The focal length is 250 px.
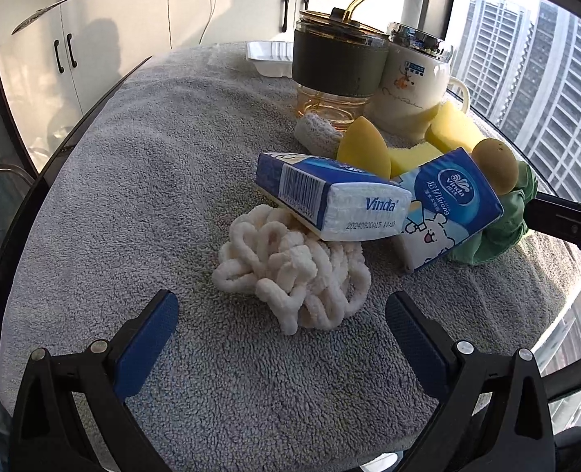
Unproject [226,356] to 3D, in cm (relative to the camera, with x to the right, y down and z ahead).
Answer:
(-2.8, 5.5, 10.3)

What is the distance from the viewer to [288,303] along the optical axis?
8.8 centimetres

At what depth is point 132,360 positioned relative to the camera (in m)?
0.065

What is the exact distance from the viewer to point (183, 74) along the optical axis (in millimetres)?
323

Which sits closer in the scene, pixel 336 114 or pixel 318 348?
pixel 318 348

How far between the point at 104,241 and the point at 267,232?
112mm

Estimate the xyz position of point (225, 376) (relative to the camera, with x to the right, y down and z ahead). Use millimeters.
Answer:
(-28, 63, 98)

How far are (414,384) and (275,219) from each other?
0.350ft

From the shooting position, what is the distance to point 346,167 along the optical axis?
12.0 centimetres

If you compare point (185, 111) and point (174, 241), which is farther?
point (185, 111)

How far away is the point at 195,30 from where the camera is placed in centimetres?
52.1

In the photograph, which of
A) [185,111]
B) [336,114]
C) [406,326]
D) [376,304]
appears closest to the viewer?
[406,326]

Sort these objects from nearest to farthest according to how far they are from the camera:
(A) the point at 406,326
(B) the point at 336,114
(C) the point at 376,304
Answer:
(A) the point at 406,326 → (C) the point at 376,304 → (B) the point at 336,114

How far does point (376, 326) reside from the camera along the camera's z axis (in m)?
0.118

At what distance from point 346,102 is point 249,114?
0.324ft

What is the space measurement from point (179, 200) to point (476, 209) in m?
0.187

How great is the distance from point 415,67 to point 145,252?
10.63 inches

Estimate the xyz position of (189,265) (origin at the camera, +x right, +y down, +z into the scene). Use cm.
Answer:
(-5.5, 1.7, 12.8)

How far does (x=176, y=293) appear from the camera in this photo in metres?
0.117

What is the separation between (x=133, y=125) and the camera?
21.5 centimetres

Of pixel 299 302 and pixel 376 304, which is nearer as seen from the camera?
pixel 299 302

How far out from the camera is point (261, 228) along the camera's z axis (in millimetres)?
104

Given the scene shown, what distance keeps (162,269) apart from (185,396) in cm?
6.9
